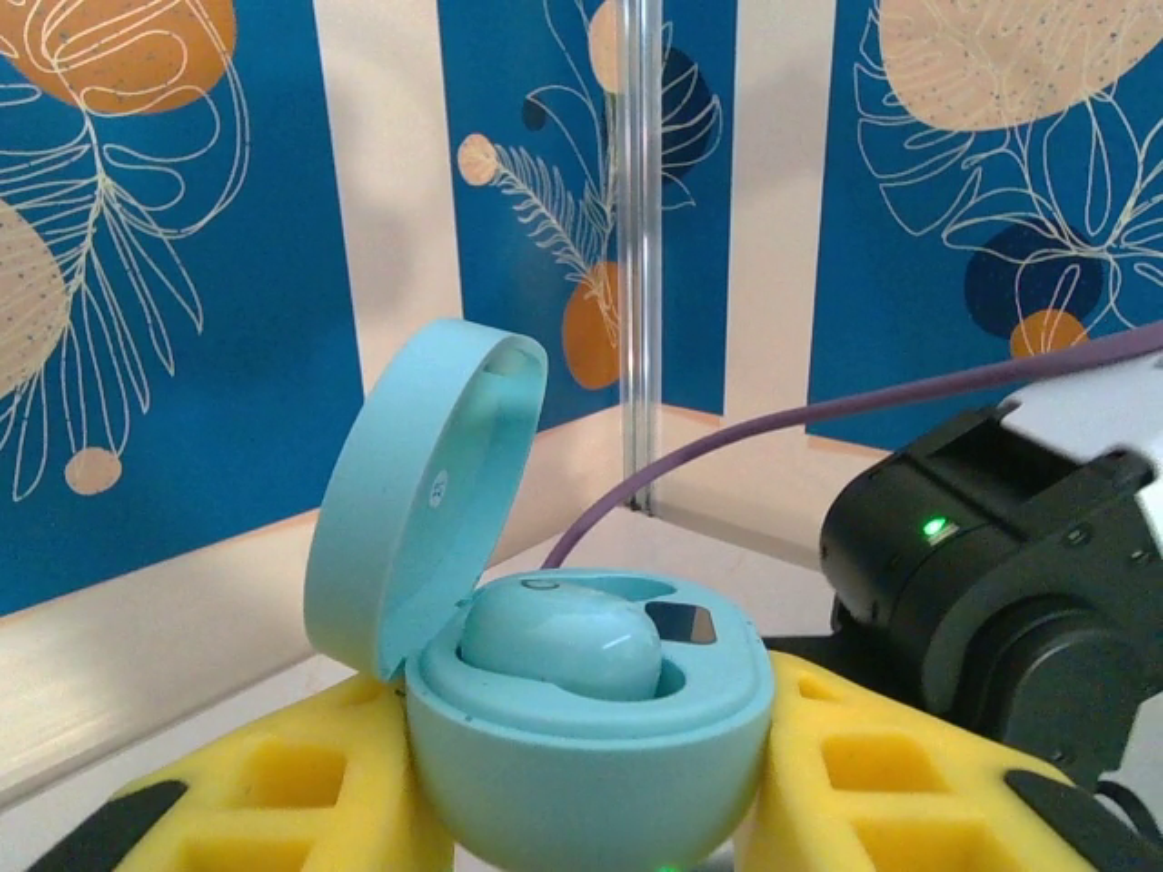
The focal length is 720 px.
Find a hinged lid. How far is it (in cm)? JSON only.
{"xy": [409, 482], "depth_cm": 7.2}
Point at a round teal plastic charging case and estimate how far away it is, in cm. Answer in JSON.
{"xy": [542, 776], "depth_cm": 6.7}
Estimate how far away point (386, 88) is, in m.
0.639
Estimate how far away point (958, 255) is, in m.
0.678
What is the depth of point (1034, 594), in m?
0.163
